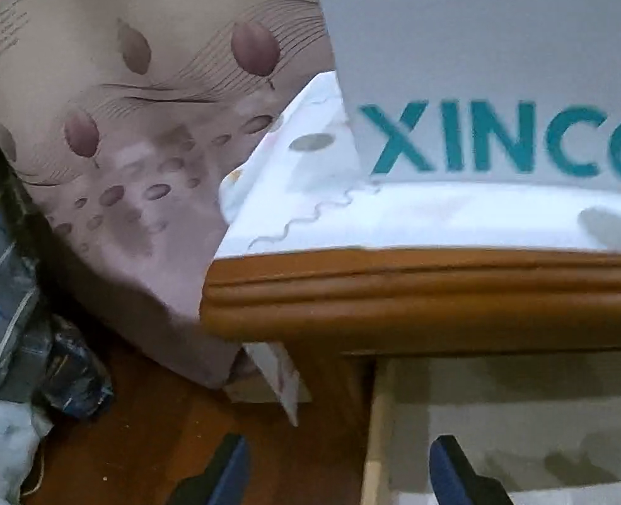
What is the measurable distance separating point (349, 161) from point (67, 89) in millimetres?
485

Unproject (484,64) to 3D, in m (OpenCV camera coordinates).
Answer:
(0.068, -0.081, 0.136)

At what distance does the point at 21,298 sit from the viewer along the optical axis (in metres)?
0.605

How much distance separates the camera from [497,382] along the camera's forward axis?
308 millimetres

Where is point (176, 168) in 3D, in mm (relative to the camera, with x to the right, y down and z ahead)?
(-190, -127, 527)

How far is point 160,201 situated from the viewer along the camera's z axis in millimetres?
545

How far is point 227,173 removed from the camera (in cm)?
53.0

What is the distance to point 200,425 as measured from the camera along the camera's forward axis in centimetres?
66.2

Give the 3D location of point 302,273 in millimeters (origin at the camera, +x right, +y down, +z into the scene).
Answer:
(-3, 8, 154)

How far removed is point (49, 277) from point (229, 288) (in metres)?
0.886

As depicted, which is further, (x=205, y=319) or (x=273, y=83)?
(x=273, y=83)

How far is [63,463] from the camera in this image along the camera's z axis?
0.671m

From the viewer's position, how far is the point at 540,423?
0.264m

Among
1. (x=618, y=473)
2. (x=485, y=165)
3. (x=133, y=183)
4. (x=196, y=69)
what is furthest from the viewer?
(x=133, y=183)

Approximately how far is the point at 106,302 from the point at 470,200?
741 millimetres

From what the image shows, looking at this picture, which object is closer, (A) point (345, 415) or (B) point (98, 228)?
(A) point (345, 415)

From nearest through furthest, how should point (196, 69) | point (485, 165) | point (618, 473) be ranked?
point (485, 165) → point (618, 473) → point (196, 69)

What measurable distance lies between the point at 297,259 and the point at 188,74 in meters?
0.410

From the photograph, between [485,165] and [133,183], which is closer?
[485,165]

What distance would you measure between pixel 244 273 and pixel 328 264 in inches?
1.49

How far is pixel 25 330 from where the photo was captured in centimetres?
57.9

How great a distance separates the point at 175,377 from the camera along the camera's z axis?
30.58 inches

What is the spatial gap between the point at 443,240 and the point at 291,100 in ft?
1.357
